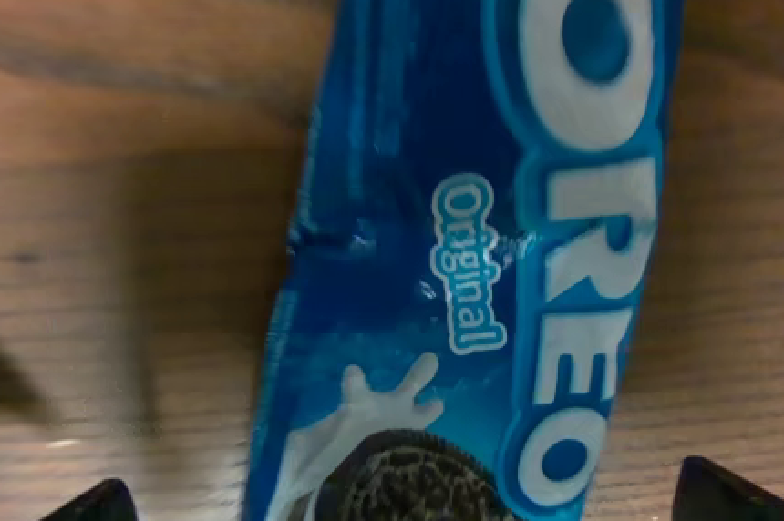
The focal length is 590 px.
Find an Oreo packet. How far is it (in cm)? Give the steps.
Position in the image: (474, 223)
Endpoints: (289, 277), (627, 345)
Size in pixels = √((627 − 289)² + (345 − 277)²) = 345 px
Physical size ≈ 5.0 cm
Distance from the camera = focal length × physical size / size in pixels = 590 × 5.0 / 345 = 8.6 cm
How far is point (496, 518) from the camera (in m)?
0.088
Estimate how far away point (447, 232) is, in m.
0.081
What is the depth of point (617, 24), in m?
0.074
